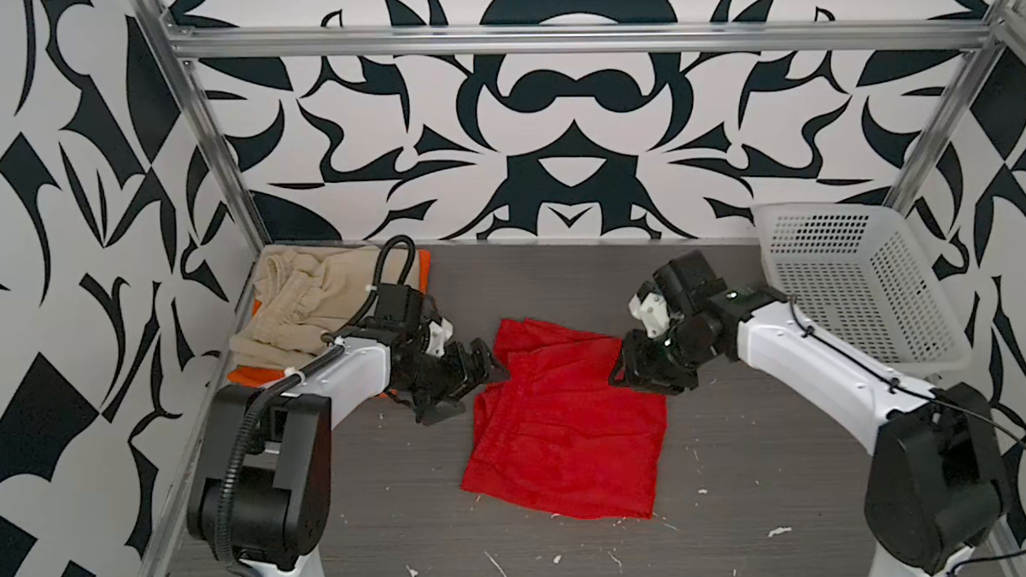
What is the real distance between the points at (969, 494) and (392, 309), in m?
0.620
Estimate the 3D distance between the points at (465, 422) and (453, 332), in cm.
14.1
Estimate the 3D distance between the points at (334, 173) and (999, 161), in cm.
106.8
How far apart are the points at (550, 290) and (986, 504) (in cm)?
77.6
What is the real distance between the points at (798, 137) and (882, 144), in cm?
15.6
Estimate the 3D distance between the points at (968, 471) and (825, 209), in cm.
75.1
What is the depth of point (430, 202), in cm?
121.9
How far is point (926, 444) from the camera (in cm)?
49.0
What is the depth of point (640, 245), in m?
1.285
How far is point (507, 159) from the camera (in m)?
1.155
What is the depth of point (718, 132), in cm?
111.9
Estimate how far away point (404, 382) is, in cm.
82.4
